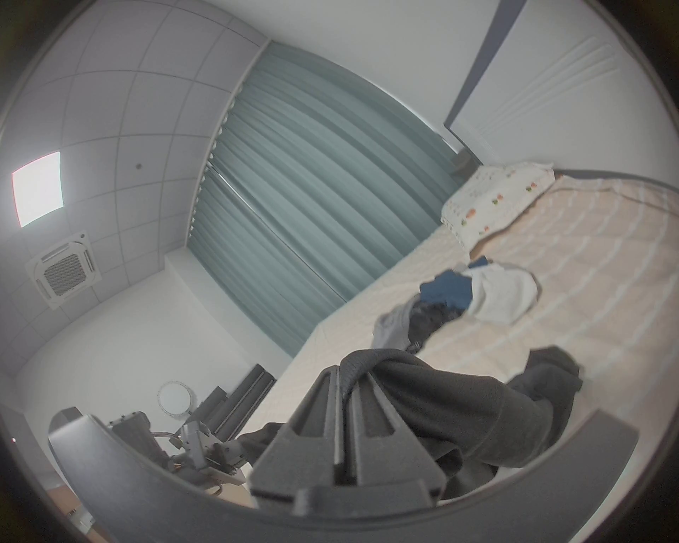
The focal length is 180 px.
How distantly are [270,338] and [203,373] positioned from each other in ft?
3.92

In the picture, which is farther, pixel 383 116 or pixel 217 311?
pixel 217 311

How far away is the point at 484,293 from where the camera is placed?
29.8cm

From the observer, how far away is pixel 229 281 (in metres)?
2.63

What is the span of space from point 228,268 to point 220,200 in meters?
1.00

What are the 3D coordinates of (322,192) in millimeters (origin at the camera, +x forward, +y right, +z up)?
(1600, -150, 726)

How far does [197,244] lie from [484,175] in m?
3.67

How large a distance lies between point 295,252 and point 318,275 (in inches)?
13.94

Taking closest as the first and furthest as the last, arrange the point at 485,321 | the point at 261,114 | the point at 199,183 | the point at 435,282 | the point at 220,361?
the point at 485,321 → the point at 435,282 → the point at 261,114 → the point at 199,183 → the point at 220,361

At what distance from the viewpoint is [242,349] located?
2.47 meters

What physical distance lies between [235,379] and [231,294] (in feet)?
4.46

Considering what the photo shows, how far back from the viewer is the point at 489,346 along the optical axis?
11.03 inches

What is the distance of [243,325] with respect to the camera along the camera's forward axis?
268.5cm

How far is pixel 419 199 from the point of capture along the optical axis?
135.8cm

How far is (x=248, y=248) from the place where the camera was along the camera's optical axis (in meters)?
2.19

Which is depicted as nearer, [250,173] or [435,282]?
[435,282]

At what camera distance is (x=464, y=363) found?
30.5cm

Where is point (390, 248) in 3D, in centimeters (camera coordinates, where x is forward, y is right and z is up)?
(160.2, 46.3, 21.2)

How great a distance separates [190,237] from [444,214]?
3.62 meters

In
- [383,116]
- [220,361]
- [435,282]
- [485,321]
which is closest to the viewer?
[485,321]

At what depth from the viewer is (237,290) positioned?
2629mm

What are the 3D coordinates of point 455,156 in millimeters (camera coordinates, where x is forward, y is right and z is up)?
(1093, 885, 876)

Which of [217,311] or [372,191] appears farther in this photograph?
[217,311]
